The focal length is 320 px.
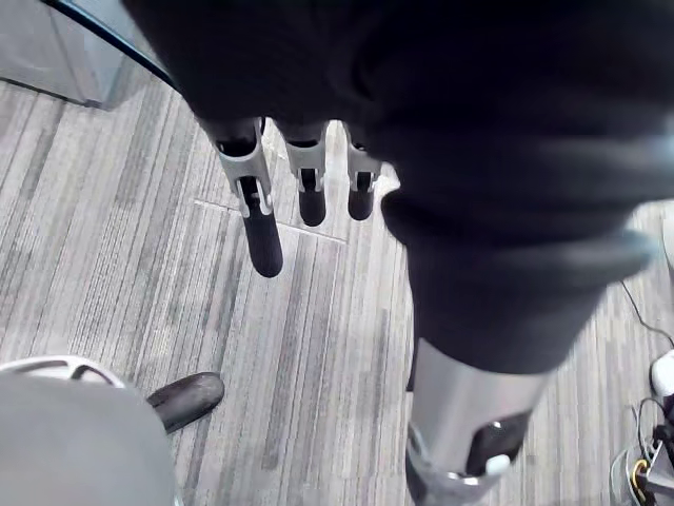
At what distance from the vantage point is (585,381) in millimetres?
1015

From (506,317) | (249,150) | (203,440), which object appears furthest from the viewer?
(203,440)

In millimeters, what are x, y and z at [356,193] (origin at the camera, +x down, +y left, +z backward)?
(-37, -6, -171)

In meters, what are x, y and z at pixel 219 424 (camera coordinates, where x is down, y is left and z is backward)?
(0.279, 0.218, -0.554)

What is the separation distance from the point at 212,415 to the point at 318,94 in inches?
24.12

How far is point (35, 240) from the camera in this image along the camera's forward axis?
48.8cm

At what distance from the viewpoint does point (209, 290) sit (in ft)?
1.895

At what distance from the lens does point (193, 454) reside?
531 millimetres

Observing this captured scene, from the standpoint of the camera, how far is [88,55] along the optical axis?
18.03 inches

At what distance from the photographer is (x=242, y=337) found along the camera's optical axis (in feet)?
1.937

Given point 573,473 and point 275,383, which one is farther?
point 573,473

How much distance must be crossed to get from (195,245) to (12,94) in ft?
1.198

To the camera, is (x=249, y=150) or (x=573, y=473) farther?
(x=573, y=473)

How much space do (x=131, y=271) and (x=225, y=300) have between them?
0.517ft

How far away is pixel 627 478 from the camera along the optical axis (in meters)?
1.074

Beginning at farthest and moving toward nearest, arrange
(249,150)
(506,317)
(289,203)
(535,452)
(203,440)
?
(535,452) > (289,203) > (203,440) > (249,150) > (506,317)

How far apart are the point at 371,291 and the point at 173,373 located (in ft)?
1.336

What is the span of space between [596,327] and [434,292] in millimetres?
1319

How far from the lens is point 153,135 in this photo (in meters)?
0.577

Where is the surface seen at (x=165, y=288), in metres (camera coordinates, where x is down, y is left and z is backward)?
(0.043, 0.310, -0.551)

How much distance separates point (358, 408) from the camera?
0.669 meters

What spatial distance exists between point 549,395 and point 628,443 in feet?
1.579

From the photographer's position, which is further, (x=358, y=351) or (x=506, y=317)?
(x=358, y=351)
